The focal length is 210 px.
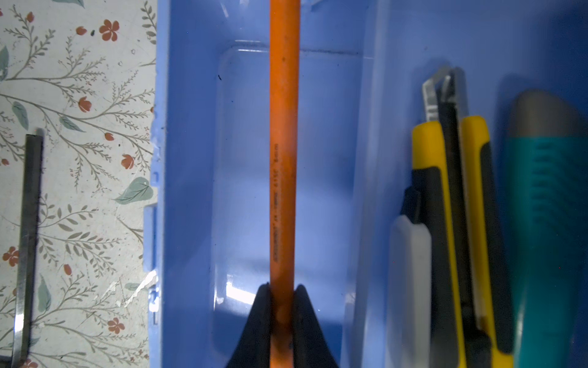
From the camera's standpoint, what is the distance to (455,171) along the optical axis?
91 mm

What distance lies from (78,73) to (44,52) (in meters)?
0.032

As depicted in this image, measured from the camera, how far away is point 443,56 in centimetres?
9.7

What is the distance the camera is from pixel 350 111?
0.169 meters

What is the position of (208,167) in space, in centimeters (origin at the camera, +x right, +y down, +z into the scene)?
(-5.8, -0.9, 15.9)

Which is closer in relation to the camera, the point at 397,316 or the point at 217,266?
the point at 397,316

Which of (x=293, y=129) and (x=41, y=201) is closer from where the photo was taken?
(x=293, y=129)

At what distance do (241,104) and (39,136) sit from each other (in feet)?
0.564

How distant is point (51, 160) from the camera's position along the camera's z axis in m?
0.175

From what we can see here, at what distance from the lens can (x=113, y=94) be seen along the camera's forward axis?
172 mm

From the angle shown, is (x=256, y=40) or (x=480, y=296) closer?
(x=480, y=296)

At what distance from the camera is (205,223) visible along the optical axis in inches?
6.32

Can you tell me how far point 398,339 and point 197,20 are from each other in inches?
7.32

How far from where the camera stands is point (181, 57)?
0.364 ft

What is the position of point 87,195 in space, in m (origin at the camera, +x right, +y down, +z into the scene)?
(-0.168, 0.013, 0.177)

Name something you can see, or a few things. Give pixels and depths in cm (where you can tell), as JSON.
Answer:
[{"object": "orange hex key", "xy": [284, 159], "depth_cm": 7.0}, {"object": "black hex key", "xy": [28, 238]}, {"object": "yellow-and-black utility knife", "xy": [436, 224], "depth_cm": 8.8}]

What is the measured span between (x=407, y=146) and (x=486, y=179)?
3.3 cm

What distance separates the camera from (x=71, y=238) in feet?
0.587
